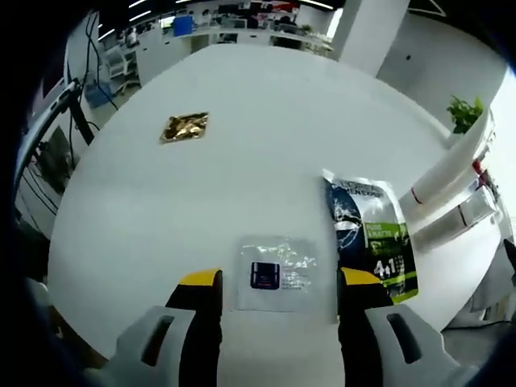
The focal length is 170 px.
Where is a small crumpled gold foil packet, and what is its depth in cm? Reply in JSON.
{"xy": [186, 126], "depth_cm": 20.1}
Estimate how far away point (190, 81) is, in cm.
28.5
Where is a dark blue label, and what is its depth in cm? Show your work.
Pixel: (276, 273)
Opposite edges: (250, 275), (279, 276)
Size in the image = √((279 − 250)² + (276 − 275)²) = 29 px
Real size ≈ 2.3 cm
Depth = focal length × real size / size in the image = 170 × 2.3 / 29 = 13.5 cm
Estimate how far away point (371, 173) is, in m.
0.211
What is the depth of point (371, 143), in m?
0.255
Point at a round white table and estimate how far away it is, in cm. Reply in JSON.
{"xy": [243, 105], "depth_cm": 24.5}
